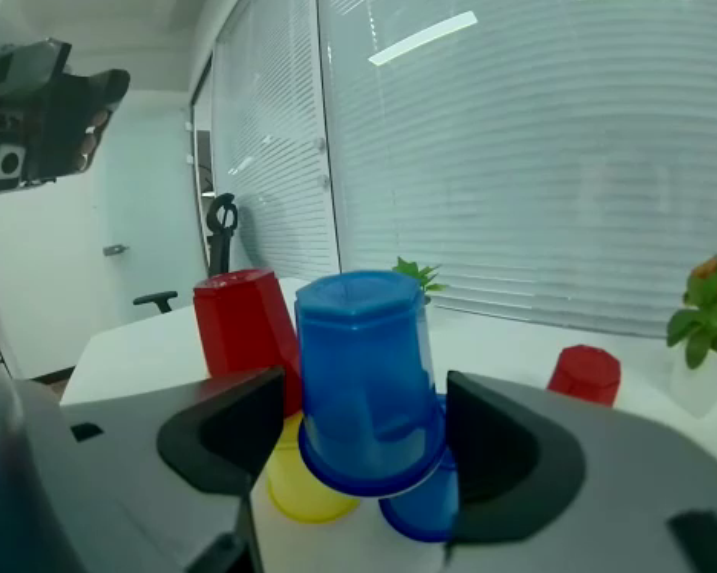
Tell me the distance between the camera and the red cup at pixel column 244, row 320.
4.9 inches

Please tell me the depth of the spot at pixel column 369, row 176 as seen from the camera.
18.5 inches

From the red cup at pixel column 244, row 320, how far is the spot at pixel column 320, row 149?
21.0 inches

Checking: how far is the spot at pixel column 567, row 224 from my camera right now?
10.1 inches

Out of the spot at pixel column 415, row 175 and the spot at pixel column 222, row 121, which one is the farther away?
The spot at pixel column 222, row 121

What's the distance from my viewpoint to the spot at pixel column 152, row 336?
15.5 inches

